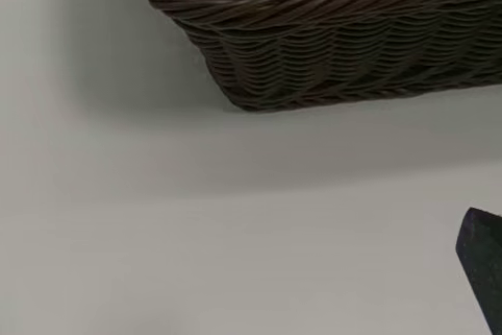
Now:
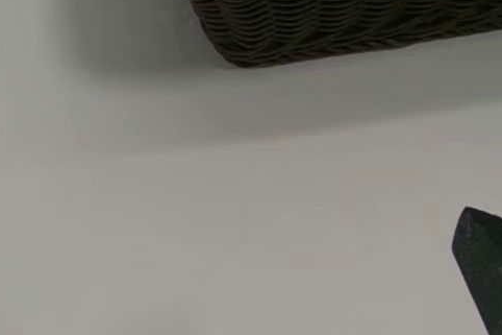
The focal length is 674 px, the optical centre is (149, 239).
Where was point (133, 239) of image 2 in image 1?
[132, 294]
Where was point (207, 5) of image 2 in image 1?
[216, 52]
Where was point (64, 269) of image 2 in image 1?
[58, 324]
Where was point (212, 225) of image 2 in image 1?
[214, 282]
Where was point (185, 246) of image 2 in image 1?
[186, 304]
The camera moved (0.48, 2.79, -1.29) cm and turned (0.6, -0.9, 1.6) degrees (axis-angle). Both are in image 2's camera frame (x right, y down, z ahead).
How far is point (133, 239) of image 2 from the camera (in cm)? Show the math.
In image 1: (132, 294)
Lens distortion: small
Without the rotation = (132, 294) rotated by (-0.6, 0.9, -1.6) degrees = (144, 301)
Parallax in y = 301 - 239 = 62 px
Pixels from centre = 301 - 239 = 62 px
Depth = (focal length * move down - pixels from centre * move ahead) / parallax = (674 * 2.79 - 62 * (-1.29)) / 62 = (1880.46 - (-79.98)) / 62 = 1960.44 / 62 = 31.6 cm
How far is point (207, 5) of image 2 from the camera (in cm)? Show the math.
In image 1: (216, 52)
Lens distortion: small
Without the rotation = (216, 52) rotated by (-0.6, 0.9, -1.6) degrees = (221, 57)
Parallax in y = 57 - 5 = 52 px
Pixels from centre = 57 - 239 = -182 px
Depth = (focal length * move down - pixels from centre * move ahead) / parallax = (674 * 2.79 - (-182) * (-1.29)) / 52 = (1880.46 - 234.78) / 52 = 1645.68 / 52 = 31.6 cm
